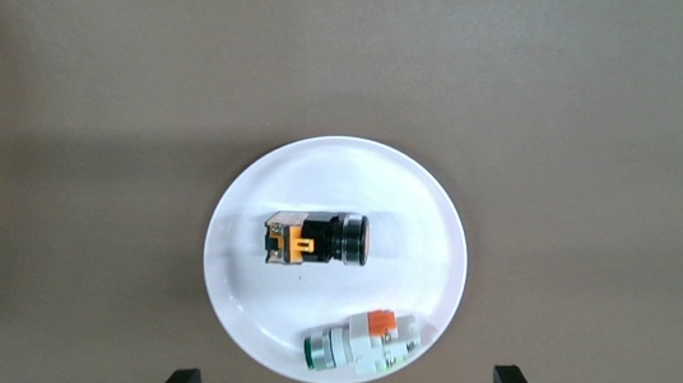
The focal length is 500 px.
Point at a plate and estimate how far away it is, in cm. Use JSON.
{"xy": [268, 306], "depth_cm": 36.3}
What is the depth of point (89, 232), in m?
0.350
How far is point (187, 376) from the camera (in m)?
0.141
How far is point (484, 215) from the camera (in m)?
0.362
